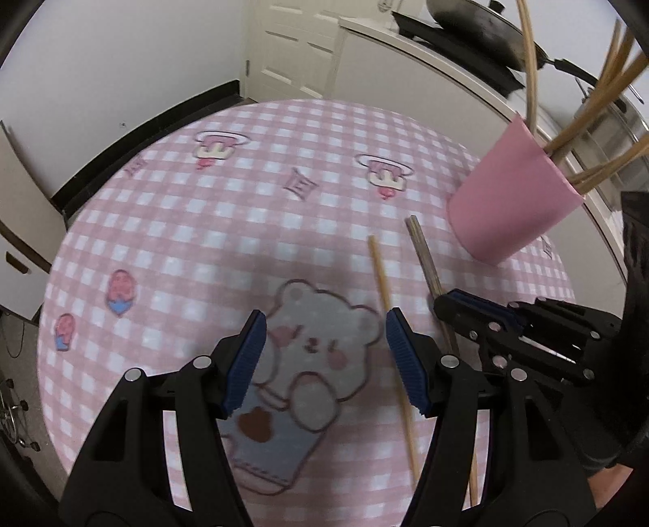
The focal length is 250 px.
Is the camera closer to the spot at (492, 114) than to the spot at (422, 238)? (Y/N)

N

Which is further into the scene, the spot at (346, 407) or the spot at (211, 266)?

spot at (211, 266)

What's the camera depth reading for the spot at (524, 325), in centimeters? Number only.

10.7

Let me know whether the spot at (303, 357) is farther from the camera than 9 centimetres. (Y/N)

Y

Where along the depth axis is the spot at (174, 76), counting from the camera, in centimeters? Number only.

90.8

